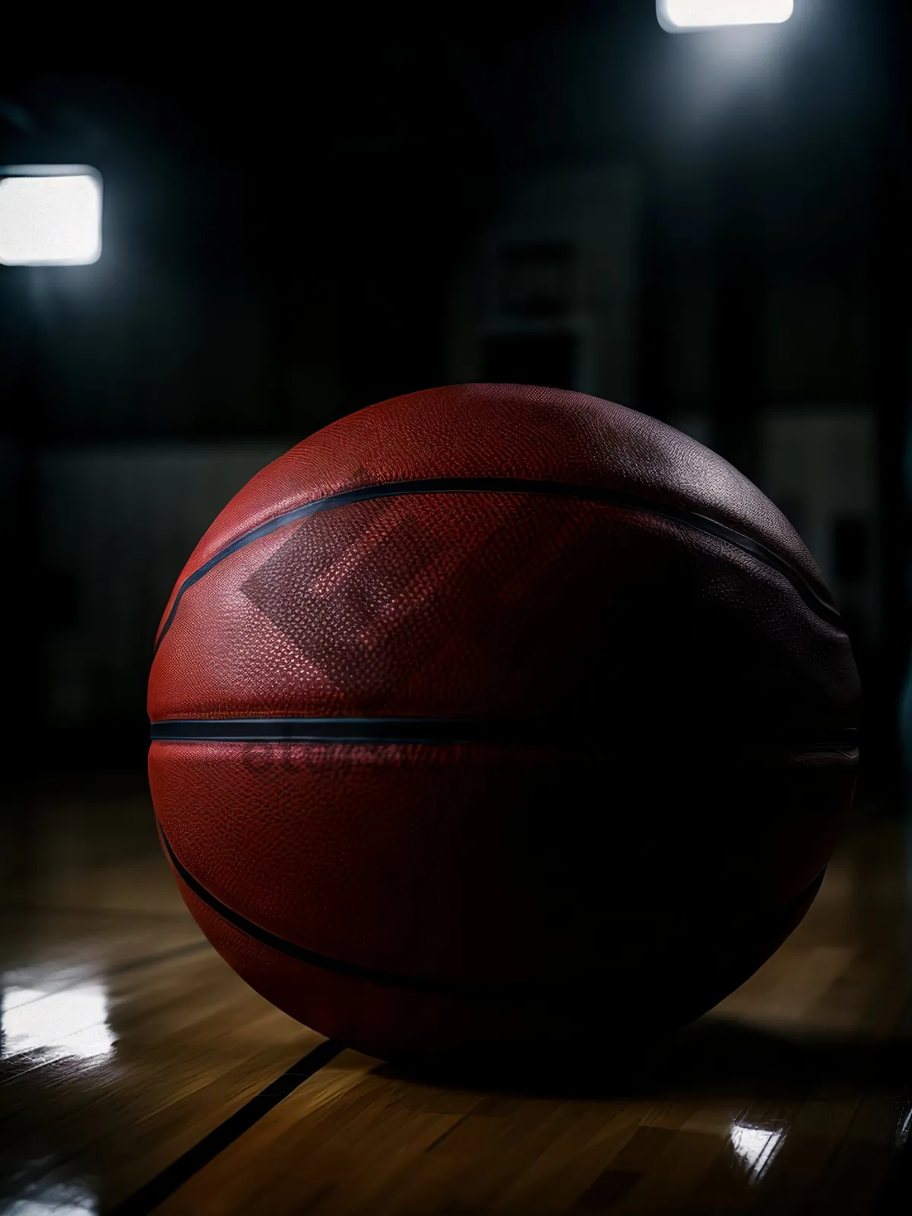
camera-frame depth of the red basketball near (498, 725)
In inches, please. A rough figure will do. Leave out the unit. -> 25
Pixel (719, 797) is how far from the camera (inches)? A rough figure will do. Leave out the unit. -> 26
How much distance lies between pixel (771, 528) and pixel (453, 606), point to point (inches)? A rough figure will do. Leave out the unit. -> 5
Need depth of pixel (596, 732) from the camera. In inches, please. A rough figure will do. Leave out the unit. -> 25
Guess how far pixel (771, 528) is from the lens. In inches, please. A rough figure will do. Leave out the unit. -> 27
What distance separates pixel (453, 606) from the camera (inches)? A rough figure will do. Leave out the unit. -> 25
